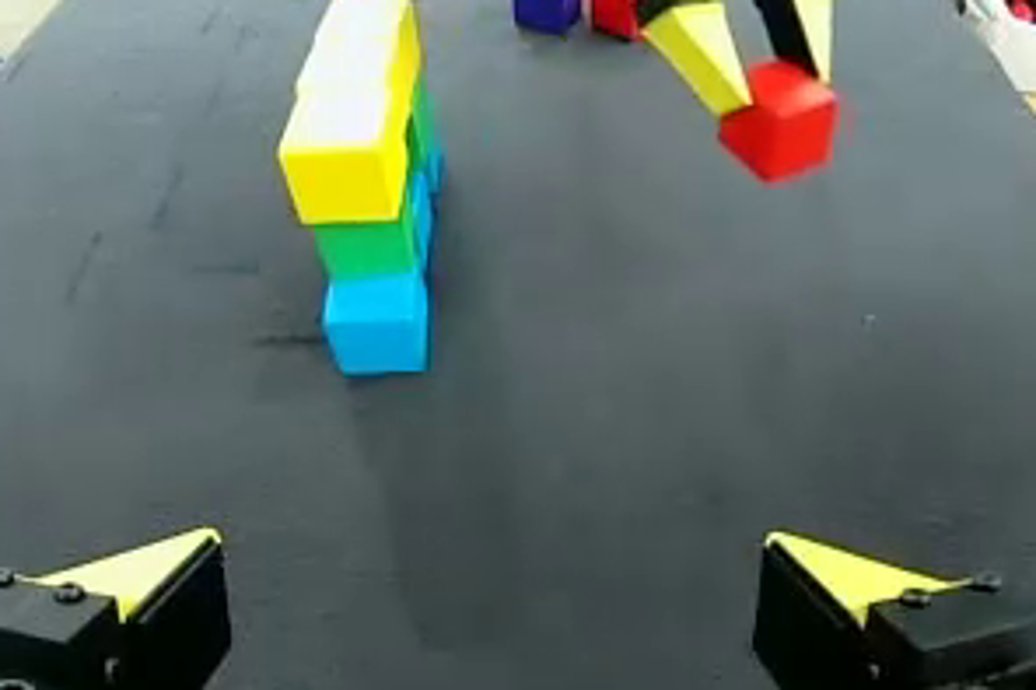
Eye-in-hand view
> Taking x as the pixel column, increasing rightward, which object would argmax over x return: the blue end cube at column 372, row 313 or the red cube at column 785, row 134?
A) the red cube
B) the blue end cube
A
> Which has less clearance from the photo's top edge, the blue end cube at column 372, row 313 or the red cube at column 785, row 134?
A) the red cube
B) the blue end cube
A
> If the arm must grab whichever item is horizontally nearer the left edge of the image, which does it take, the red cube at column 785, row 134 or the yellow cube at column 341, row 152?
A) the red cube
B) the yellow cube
B
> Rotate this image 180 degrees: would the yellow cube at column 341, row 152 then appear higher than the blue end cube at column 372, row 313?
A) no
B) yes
A
